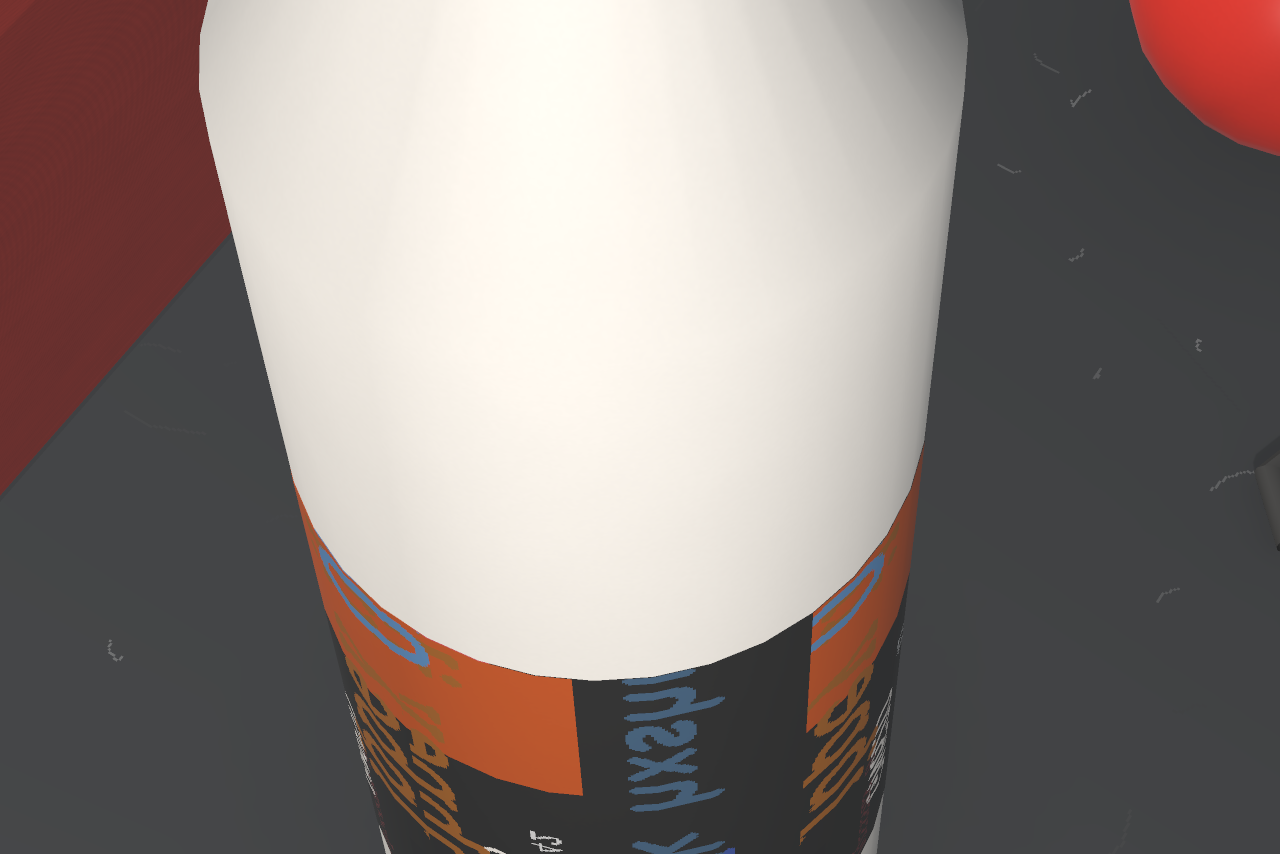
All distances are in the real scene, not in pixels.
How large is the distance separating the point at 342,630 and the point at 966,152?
0.24m

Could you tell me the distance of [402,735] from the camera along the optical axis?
43.3 centimetres

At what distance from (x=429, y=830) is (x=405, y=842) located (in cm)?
2.0

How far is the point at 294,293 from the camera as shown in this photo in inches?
13.25

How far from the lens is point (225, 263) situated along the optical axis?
2.003 ft

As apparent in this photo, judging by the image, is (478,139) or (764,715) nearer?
(478,139)

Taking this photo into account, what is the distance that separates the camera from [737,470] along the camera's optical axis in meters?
0.35

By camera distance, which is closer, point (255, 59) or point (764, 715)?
point (255, 59)

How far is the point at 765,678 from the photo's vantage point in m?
0.40

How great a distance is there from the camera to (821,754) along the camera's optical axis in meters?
0.44

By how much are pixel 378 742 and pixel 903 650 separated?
14.4 centimetres

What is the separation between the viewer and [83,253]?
1.29 m

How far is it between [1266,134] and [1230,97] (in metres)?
0.01

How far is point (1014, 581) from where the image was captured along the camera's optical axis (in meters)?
0.57

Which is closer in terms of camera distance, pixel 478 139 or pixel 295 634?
pixel 478 139

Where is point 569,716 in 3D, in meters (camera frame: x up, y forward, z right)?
(-0.038, 0.400, -0.009)

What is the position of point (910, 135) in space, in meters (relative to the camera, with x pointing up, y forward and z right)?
(0.032, 0.330, 0.030)

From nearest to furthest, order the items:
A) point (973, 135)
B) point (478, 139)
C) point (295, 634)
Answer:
point (478, 139)
point (295, 634)
point (973, 135)

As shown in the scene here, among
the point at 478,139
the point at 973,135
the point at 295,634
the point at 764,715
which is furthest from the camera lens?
the point at 973,135

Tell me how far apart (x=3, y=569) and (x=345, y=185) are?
276 mm

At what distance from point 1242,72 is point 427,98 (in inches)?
11.86

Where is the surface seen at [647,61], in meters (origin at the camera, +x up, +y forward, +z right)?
(0.037, 0.305, 0.001)

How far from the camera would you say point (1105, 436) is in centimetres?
58.5
